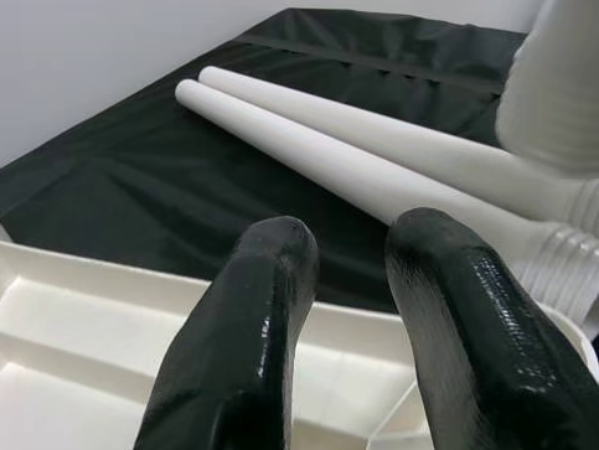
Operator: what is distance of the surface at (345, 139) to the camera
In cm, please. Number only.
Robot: 36.5
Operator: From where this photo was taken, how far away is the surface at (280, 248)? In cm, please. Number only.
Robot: 8.4
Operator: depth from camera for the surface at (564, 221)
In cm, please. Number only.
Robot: 23.9
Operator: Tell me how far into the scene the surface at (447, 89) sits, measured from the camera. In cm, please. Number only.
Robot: 47.4
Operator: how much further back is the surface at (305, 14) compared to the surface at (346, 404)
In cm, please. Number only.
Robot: 49.0
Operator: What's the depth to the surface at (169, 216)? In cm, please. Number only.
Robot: 37.4
